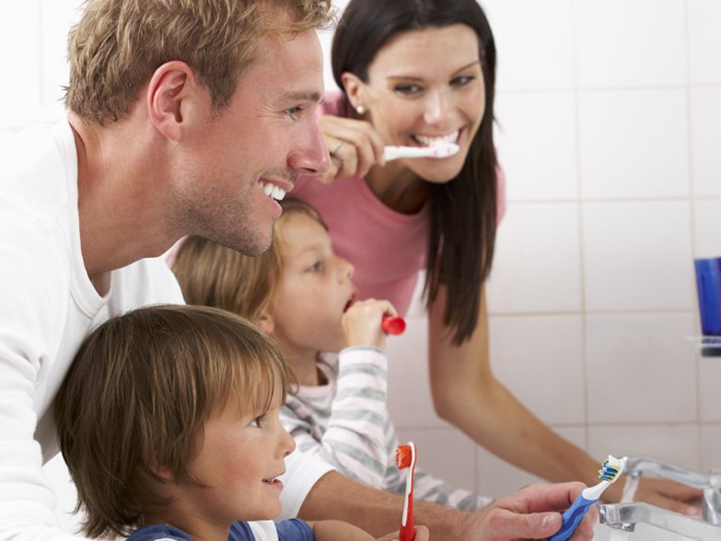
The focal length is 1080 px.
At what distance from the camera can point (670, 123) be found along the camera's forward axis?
6.95ft

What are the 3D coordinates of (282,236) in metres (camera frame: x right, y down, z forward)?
(-0.12, -0.05, 1.70)

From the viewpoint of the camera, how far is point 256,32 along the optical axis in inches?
45.1

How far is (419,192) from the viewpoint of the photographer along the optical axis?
6.39 ft

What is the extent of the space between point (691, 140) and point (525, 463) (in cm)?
71

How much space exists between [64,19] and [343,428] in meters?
1.15

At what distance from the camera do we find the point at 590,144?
2.14m

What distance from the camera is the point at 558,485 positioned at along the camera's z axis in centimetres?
110

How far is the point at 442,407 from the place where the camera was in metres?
2.06

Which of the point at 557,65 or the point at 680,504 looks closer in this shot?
the point at 680,504

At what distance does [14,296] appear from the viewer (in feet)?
2.88

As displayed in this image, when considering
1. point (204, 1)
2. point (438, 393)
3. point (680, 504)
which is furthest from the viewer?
point (438, 393)

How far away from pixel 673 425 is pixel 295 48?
1.34 metres

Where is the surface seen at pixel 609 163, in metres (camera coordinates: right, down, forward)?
(0.49, -0.21, 2.14)

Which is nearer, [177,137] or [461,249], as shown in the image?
[177,137]

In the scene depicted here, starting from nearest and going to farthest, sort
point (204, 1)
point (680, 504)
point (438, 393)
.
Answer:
point (204, 1), point (680, 504), point (438, 393)

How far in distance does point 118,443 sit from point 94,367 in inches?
3.4

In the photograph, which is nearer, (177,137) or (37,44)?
(177,137)

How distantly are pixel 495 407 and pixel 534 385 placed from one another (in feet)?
0.67

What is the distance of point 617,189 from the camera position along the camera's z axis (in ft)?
7.02

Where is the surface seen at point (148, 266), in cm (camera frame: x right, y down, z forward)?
(-26, 0, 130)

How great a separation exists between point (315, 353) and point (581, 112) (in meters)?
0.76

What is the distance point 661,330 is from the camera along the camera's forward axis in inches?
85.0
